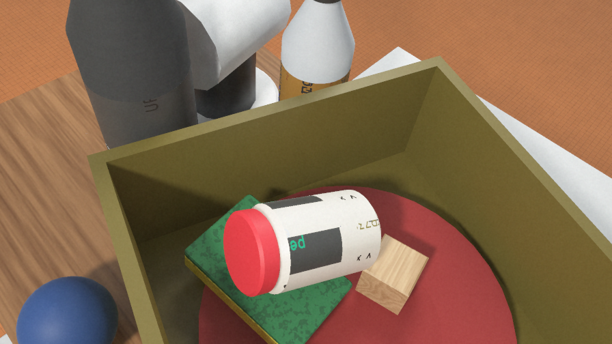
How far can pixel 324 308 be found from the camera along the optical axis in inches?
15.02

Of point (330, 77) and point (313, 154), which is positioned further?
point (313, 154)

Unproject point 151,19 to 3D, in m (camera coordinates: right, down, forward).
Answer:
(-0.094, -0.094, 0.311)

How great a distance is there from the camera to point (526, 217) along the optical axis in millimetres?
395

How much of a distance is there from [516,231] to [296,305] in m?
0.187

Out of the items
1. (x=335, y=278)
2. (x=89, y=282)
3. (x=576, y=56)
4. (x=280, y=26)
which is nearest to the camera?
(x=89, y=282)

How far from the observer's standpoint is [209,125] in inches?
14.78

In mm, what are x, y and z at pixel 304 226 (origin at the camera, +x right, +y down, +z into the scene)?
(-1, 37, 344)

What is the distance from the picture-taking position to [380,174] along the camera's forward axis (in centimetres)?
51.0

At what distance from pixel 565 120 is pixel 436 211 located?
1.465 m

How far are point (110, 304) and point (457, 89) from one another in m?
0.318

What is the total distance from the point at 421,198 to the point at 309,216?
18.3 cm

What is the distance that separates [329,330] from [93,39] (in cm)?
27.3

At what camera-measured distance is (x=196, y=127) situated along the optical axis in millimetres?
373

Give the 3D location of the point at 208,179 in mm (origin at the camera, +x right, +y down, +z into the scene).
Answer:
(-80, 6, 415)

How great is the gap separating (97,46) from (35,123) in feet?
0.835

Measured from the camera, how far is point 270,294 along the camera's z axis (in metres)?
0.379

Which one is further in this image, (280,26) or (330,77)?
(280,26)

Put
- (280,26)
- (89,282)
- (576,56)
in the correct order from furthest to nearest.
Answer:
(576,56) → (280,26) → (89,282)

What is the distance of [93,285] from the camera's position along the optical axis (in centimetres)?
36.4

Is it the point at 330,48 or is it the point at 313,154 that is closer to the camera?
the point at 330,48

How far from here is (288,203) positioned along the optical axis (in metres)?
0.359

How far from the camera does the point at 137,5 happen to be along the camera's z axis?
30.2 cm
